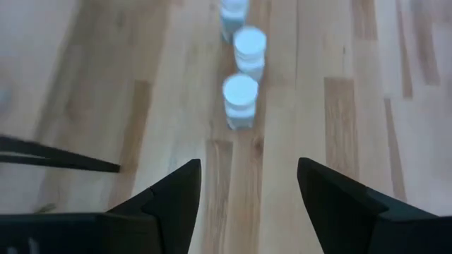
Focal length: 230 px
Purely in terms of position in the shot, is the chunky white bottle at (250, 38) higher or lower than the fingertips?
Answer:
Higher
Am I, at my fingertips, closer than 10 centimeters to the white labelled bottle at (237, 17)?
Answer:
No
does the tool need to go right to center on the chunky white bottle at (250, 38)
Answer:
Yes
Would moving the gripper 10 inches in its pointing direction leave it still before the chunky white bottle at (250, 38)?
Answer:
No
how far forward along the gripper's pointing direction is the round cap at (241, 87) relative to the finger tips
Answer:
6.4 inches
